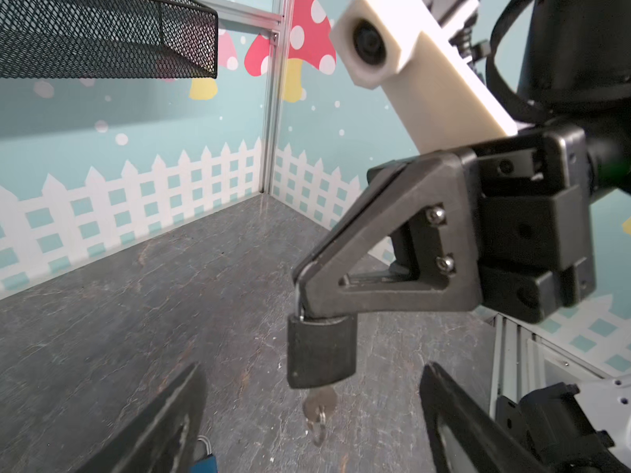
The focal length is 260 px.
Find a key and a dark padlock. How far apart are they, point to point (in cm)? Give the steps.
Key: pixel (319, 405), depth ~ 11.4 cm
Dark padlock: pixel (322, 340), depth ~ 10.9 cm
Gap across the image ~ 2.8 cm
Depth gap = 11.4 - 10.9 = 0.5 cm
Total distance = sqrt(gap across the image**2 + depth gap**2) = sqrt(2.8**2 + 0.5**2) = 2.8 cm
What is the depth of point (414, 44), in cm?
10.9
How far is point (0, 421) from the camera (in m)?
0.310
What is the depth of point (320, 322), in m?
0.109
